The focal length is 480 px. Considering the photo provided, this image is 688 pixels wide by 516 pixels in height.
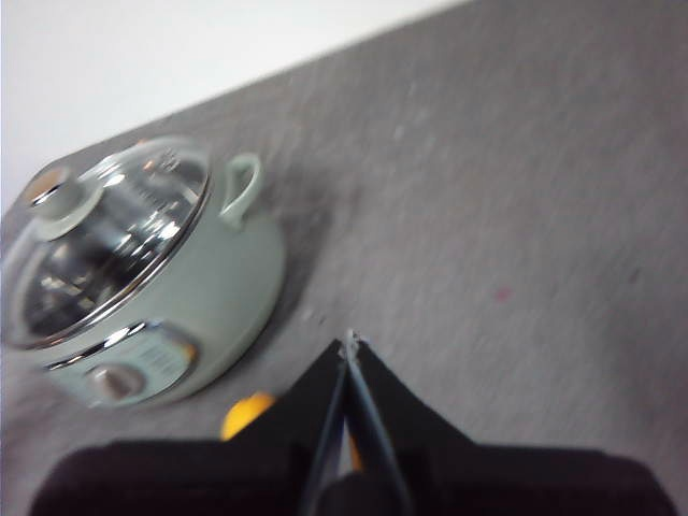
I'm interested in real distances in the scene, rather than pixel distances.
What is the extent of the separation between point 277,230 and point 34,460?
341mm

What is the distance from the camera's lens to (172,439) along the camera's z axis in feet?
1.414

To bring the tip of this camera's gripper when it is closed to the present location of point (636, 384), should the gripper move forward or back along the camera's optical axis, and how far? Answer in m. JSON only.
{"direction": "forward", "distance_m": 0.163}

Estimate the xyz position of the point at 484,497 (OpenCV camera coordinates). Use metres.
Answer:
(0.014, 0.026, 0.053)

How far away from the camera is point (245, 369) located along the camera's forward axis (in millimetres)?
443

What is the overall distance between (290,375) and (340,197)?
8.28 inches

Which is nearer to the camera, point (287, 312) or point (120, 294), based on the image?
point (120, 294)

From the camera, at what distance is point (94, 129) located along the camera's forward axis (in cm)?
96.2

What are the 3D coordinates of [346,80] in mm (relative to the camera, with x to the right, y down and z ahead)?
(-8, -252, 694)

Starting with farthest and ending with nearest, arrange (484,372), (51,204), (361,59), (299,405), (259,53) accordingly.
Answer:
(259,53)
(361,59)
(51,204)
(484,372)
(299,405)

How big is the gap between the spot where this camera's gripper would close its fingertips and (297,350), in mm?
307

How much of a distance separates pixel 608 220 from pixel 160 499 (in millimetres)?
391

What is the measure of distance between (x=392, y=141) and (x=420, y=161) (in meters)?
0.059

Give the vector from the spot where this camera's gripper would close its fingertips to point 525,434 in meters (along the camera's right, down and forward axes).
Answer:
(0.109, 0.087, 0.174)

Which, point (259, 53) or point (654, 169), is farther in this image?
point (259, 53)

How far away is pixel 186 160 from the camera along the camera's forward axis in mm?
461

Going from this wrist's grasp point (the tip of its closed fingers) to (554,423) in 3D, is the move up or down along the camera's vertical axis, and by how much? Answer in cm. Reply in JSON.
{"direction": "down", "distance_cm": 7.8}

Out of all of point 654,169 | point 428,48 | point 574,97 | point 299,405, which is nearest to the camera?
point 299,405

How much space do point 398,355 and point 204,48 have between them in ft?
2.152

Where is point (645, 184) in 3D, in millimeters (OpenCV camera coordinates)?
(228, -56, 379)

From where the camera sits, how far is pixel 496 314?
36.7 centimetres

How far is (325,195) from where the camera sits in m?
0.551

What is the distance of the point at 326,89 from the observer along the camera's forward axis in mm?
702

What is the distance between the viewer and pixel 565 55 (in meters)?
0.513

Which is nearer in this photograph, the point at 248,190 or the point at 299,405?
the point at 299,405

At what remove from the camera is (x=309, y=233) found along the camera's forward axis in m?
0.522

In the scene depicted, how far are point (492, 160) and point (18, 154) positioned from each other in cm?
103.1
